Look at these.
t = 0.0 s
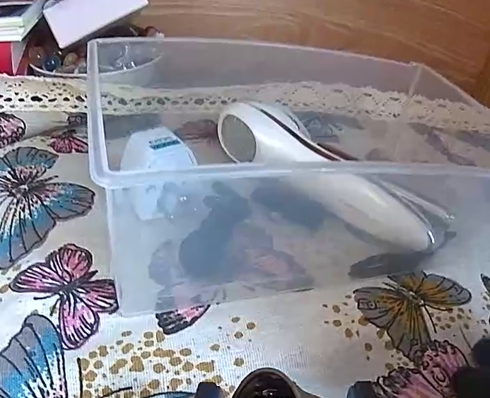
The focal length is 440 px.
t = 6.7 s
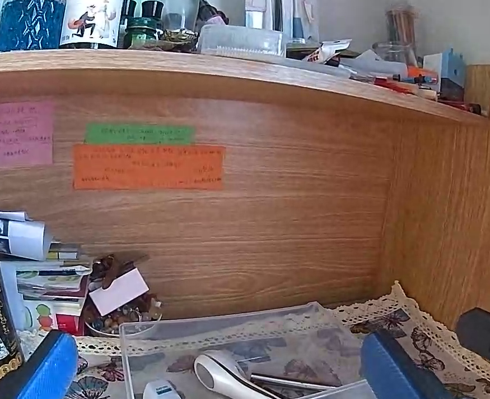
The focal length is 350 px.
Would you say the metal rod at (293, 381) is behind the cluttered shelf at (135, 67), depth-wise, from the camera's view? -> yes
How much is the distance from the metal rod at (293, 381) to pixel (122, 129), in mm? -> around 381 mm
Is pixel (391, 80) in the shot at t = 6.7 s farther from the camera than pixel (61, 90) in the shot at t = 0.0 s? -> yes
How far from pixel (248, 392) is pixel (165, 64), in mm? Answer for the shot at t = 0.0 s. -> around 232 mm
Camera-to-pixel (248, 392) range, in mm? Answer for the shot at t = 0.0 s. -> around 110 mm
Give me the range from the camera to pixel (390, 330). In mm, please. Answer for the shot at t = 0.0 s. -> around 188 mm
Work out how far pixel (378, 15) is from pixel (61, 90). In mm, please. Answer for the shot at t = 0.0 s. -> around 326 mm
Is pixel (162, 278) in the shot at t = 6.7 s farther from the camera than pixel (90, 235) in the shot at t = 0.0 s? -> yes
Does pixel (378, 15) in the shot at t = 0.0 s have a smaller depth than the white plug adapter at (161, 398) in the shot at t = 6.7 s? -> no
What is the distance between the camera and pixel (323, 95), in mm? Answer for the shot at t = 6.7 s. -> around 318 mm
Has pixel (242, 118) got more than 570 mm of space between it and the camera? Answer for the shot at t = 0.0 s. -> no
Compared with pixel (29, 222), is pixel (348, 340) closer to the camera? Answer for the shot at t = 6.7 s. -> no
